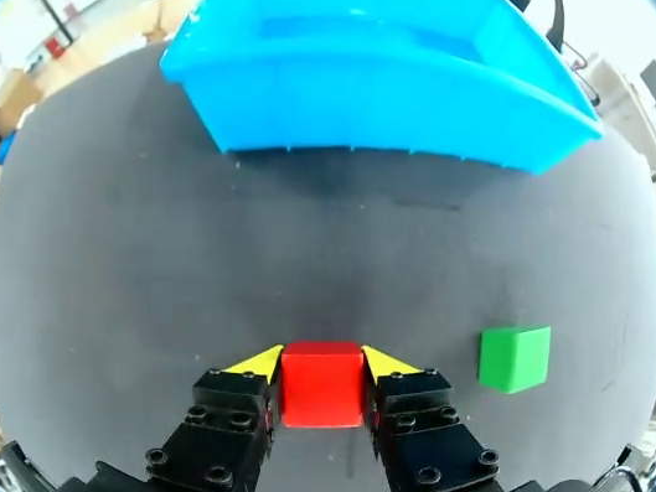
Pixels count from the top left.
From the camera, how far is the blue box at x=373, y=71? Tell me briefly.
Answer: Close to 7.9cm.
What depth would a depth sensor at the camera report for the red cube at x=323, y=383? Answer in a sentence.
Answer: I'd estimate 8.4cm.
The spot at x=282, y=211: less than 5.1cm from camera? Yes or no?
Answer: no
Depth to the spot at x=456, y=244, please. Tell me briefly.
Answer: Roughly 12.9cm from the viewpoint.
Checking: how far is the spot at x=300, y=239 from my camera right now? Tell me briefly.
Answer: 12.4cm from the camera.
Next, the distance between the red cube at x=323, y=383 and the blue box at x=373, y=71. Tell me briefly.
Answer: Close to 11.4cm.
